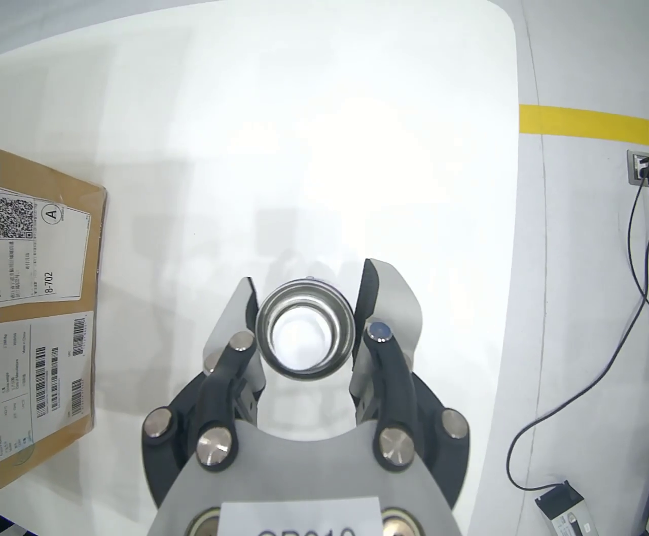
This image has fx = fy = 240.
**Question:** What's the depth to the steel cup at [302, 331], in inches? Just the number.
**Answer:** 3.3

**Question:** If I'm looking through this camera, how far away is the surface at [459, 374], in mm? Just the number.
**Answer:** 188

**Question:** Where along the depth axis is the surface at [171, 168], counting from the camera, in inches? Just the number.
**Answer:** 8.1

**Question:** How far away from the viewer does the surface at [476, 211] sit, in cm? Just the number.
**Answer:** 18.4

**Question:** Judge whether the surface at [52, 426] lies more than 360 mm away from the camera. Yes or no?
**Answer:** no

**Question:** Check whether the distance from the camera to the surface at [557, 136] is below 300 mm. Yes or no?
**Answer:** no

